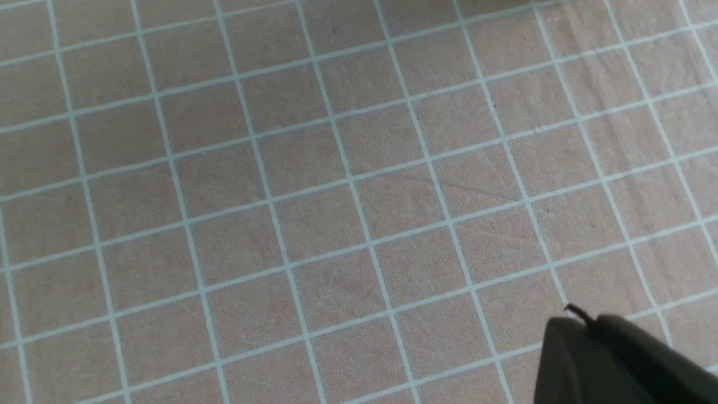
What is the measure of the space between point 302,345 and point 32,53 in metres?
0.231

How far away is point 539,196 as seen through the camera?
0.373m

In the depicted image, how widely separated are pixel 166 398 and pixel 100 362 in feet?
0.128

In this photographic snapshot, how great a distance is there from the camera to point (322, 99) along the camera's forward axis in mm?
375

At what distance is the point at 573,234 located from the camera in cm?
36.8

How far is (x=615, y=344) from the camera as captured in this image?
10.4 cm

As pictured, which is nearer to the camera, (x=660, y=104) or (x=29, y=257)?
(x=29, y=257)

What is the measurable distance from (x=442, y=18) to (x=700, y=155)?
18.0 centimetres

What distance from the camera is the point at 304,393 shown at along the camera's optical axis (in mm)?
326

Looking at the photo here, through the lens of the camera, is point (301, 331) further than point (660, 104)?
No

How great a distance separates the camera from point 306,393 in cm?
32.6

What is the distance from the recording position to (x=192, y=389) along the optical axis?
12.63 inches

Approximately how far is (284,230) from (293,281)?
0.030m

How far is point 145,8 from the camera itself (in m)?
0.379

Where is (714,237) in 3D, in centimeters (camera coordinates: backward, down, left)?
(-37.7, 2.1, -21.1)

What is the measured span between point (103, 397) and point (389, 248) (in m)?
0.169

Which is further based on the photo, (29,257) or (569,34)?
(569,34)

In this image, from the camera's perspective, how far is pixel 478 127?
381 mm

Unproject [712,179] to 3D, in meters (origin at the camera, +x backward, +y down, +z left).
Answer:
(-0.388, -0.014, -0.216)

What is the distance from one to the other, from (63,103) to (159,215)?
88 millimetres

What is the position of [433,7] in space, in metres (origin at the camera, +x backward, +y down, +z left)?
(-0.401, -0.124, -0.048)
